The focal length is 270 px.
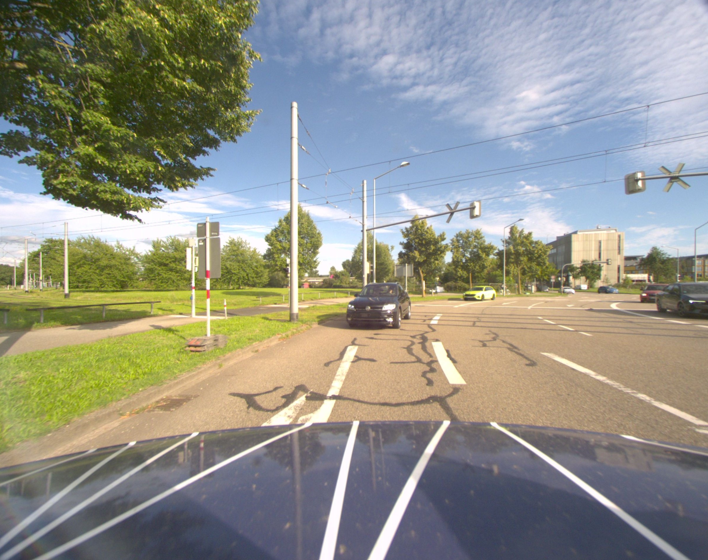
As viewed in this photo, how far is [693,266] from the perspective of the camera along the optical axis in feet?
125

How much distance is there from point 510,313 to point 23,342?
64.1 ft

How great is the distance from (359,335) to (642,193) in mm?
14535

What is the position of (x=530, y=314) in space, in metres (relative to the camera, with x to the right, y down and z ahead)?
(9.38, 1.80, 14.03)

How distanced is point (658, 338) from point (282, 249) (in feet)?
78.1

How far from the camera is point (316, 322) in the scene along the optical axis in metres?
11.6

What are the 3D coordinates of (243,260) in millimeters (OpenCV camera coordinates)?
(-20094, -3413, 49053)

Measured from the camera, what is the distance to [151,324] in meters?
11.4

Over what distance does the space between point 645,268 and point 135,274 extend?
107537mm

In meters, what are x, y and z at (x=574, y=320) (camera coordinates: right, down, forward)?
(9.80, 1.77, 11.70)

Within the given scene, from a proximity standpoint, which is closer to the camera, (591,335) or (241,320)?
(591,335)

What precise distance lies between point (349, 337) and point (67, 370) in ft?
20.6

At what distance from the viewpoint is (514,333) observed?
8672mm

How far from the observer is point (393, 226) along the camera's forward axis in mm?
17254

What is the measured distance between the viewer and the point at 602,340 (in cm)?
733

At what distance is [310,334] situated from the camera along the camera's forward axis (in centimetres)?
910

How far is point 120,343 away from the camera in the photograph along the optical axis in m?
7.65

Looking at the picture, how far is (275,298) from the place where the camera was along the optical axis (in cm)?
2657

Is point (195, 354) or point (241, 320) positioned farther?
point (241, 320)

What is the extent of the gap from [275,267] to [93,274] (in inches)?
1253

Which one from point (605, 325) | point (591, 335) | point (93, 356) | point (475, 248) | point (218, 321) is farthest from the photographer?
point (475, 248)

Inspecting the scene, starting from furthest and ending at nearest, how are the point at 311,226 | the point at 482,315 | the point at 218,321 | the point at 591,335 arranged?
the point at 311,226 > the point at 482,315 > the point at 218,321 > the point at 591,335

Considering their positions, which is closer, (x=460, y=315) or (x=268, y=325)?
(x=268, y=325)
